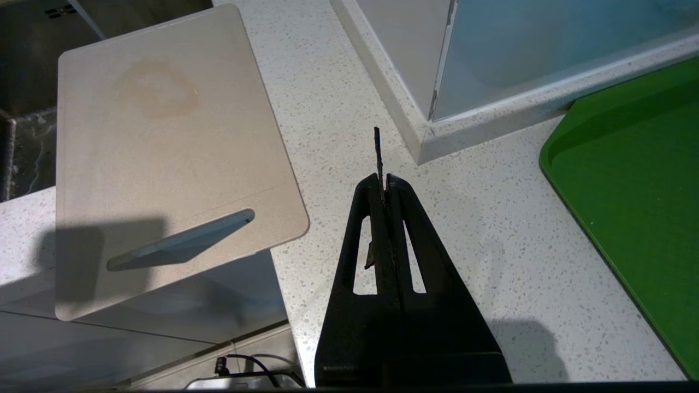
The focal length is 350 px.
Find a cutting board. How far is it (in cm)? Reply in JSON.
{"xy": [178, 197], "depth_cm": 37.3}
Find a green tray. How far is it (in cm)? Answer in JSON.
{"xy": [620, 152], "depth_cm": 37.1}
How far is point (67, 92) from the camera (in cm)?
44.5
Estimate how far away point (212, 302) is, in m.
0.580
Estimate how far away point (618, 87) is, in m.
0.378
